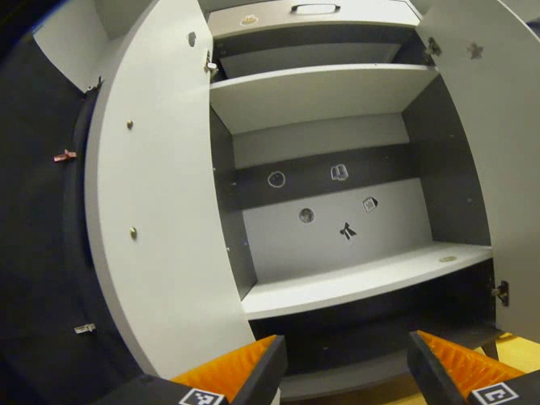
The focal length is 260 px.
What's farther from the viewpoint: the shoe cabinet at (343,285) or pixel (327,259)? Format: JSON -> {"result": "pixel (327,259)"}
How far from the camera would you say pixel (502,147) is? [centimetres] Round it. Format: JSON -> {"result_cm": 29}
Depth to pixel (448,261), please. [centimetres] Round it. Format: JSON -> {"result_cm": 38}
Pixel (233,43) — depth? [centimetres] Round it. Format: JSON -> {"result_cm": 52}
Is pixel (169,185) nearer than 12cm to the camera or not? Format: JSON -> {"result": false}
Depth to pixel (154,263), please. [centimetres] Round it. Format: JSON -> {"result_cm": 19}
